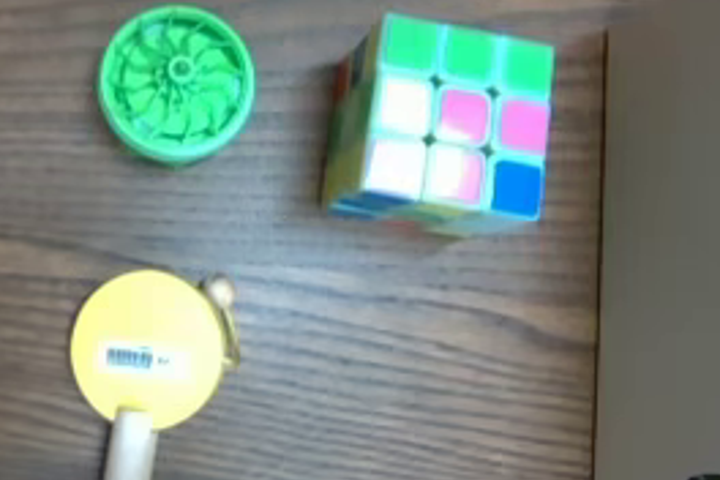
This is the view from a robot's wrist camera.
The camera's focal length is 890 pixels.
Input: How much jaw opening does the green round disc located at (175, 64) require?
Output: roughly 51 millimeters
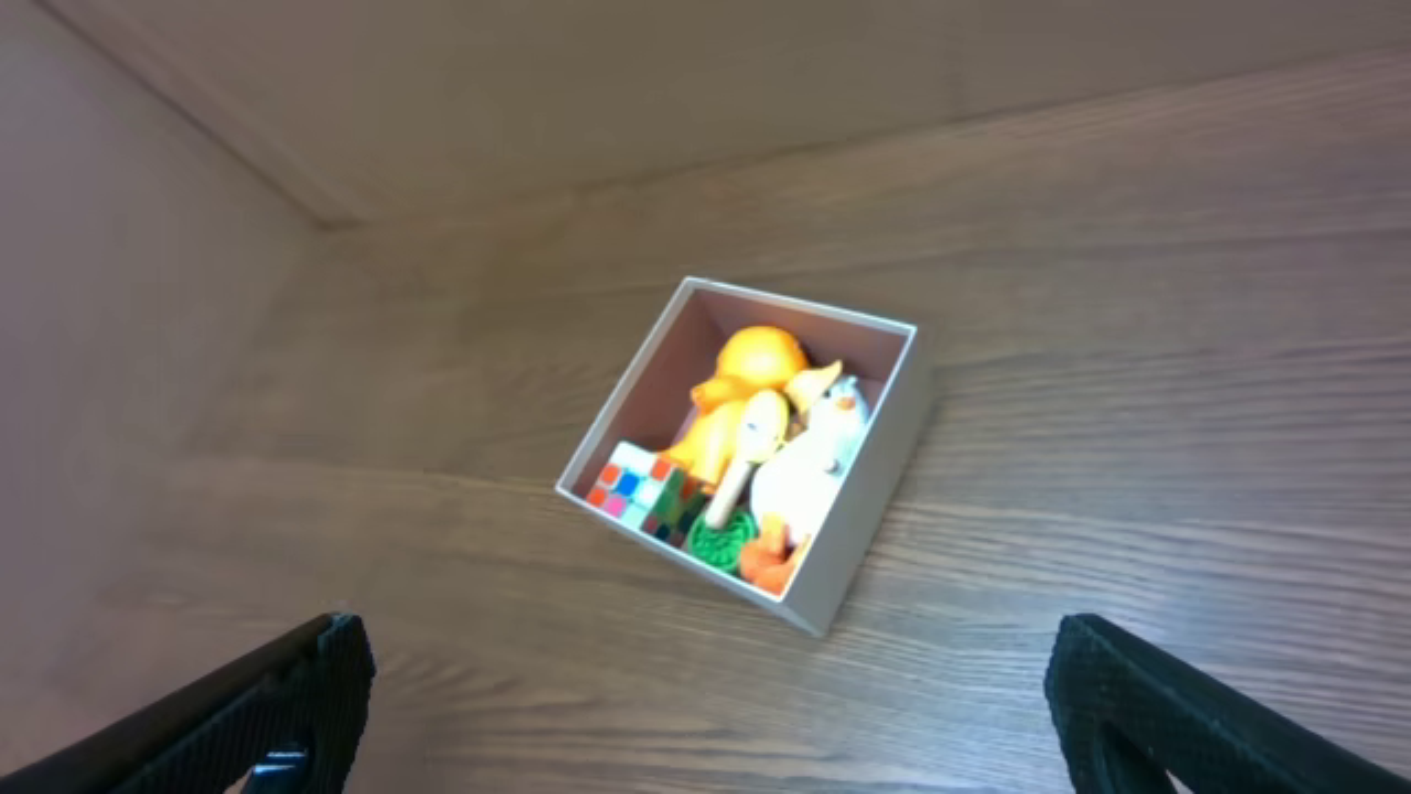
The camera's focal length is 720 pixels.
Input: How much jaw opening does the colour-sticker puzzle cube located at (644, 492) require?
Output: roughly 51 millimeters
